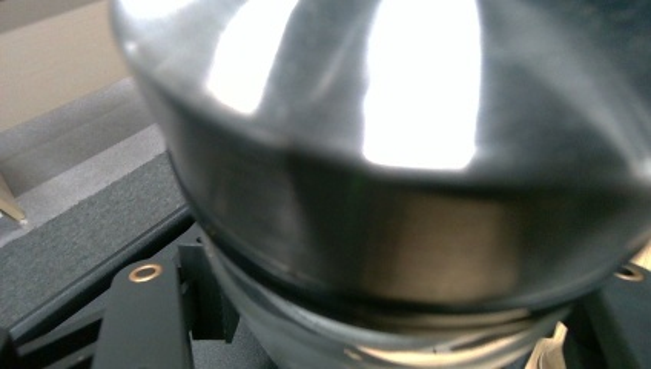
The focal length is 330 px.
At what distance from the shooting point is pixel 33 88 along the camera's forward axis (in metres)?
0.996

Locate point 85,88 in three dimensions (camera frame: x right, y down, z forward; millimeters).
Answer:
(-800, -321, 1100)

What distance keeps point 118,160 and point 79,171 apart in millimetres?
145

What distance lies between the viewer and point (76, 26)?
1001mm

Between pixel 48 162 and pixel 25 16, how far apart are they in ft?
1.985

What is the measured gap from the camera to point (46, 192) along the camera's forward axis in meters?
1.214

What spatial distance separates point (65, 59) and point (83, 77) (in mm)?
72

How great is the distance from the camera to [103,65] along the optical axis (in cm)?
110.8

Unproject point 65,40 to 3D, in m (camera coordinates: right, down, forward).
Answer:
(-0.786, -0.434, 0.997)

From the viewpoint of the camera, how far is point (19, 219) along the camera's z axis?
1.146m

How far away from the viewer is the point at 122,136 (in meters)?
1.394

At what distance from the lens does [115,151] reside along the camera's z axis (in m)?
1.339

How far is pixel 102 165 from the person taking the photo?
1.292 m

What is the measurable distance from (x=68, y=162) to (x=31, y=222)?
0.273 m

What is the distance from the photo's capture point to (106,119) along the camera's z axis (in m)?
1.462

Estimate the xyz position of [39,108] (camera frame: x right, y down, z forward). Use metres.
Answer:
(-0.895, -0.239, 1.033)
